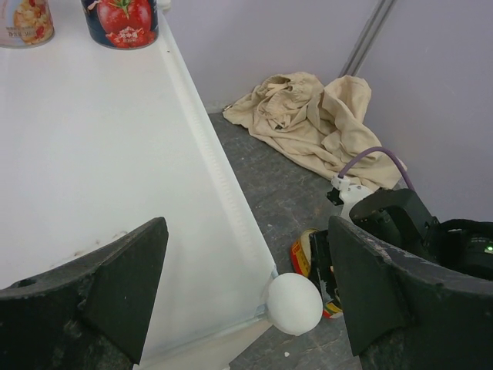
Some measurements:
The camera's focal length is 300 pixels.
the dark can at column 119, row 23 left/right from fingers: 0.125 metres to the left.
gripper advance needed to reach the tin at column 26, row 22: 0.205 metres.
estimated depth of the dark can at column 119, row 23: 0.291 metres.
